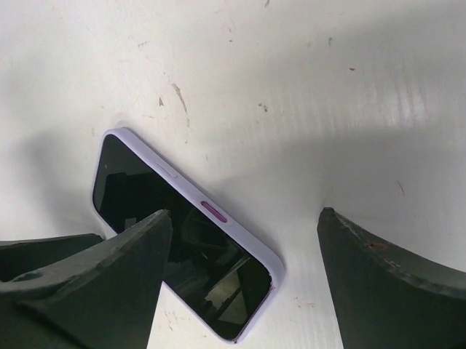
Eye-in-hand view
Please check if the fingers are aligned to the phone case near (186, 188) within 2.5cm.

No

